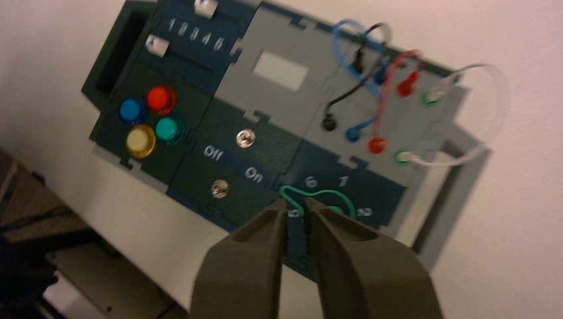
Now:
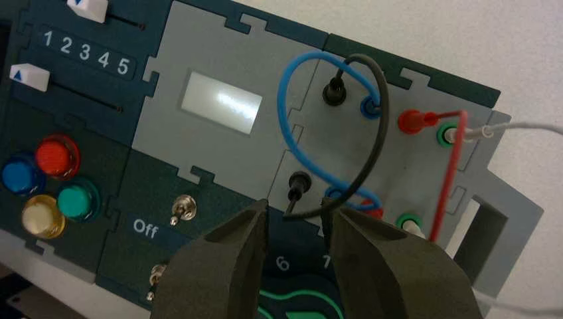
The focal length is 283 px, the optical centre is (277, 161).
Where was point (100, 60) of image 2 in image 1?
[204, 38]
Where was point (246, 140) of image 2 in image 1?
[294, 95]
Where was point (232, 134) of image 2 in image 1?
[286, 91]
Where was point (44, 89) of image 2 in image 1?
[163, 54]
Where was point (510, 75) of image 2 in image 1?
[480, 83]
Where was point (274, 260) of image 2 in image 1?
[303, 180]
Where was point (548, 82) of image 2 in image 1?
[506, 90]
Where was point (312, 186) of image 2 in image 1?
[337, 127]
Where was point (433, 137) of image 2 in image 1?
[419, 100]
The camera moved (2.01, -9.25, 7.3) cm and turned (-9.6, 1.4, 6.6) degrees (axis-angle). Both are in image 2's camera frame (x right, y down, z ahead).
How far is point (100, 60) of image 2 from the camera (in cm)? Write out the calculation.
Match in image 1: (204, 38)
Lens distortion: small
Corrected for the turn = (204, 38) rotated by (9.6, -1.4, -6.6) degrees = (171, -14)
Disparity in y = -14 - 60 = -74 px
Pixels from centre = -14 - 161 = -175 px
Depth = (focal length · move down - pixels from centre · move ahead) / disparity = (283 · (-9.25) - (-175) · 7.3) / (-74) = (-2617.75 - (-1277.5)) / (-74) = -1340.25 / (-74) = 18.1 cm
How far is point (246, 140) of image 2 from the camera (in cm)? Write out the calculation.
Match in image 1: (294, 95)
Lens distortion: small
Corrected for the turn = (294, 95) rotated by (9.6, -1.4, -6.6) degrees = (277, 41)
Disparity in y = 41 - 140 = -99 px
Pixels from centre = 41 - 161 = -120 px
Depth = (focal length · move down - pixels from centre · move ahead) / disparity = (283 · (-9.25) - (-120) · 7.3) / (-99) = (-2617.75 - (-876)) / (-99) = -1741.75 / (-99) = 17.6 cm
